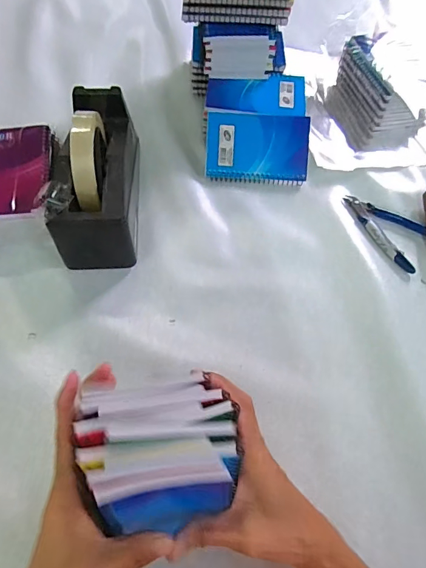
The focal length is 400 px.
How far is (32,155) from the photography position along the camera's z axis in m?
0.456

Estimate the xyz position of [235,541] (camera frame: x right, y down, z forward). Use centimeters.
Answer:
(1.5, 16.8, 26.4)

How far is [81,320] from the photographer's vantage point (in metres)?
0.423

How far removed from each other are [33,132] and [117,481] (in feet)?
1.329

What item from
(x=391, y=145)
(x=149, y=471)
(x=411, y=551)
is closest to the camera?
(x=149, y=471)

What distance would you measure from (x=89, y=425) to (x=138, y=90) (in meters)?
0.518

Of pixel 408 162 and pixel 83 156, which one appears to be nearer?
pixel 83 156

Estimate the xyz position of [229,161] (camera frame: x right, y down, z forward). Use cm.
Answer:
(2.1, -15.8, 52.2)

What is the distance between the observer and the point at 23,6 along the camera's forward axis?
0.706m

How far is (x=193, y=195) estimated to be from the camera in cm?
51.3

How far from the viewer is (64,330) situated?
0.417 metres

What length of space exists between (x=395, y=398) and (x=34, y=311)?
1.235 ft

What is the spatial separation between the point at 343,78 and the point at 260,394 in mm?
509

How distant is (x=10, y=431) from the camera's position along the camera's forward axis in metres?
0.367

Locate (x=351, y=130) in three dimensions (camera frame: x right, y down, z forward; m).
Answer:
(0.214, -0.239, 0.629)

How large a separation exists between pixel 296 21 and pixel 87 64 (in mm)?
347

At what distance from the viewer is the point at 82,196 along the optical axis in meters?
0.396

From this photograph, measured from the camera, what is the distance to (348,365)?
1.359ft

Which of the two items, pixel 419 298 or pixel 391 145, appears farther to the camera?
pixel 391 145

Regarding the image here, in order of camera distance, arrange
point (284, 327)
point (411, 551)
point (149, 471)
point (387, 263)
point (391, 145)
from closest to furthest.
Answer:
point (149, 471)
point (411, 551)
point (284, 327)
point (387, 263)
point (391, 145)

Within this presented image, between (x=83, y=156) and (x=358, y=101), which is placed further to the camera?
(x=358, y=101)

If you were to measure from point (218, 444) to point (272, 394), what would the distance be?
15.1 cm

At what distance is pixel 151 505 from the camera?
27.4cm
